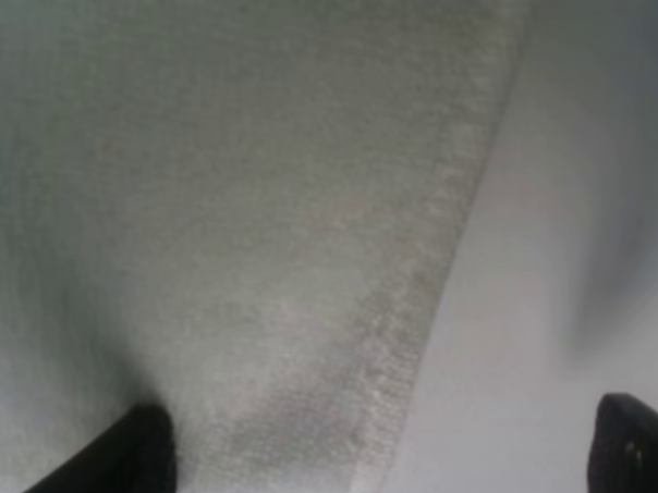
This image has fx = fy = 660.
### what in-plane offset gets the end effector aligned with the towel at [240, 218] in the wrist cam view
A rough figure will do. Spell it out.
Twenty-two millimetres to the left, then forty-one millimetres up.

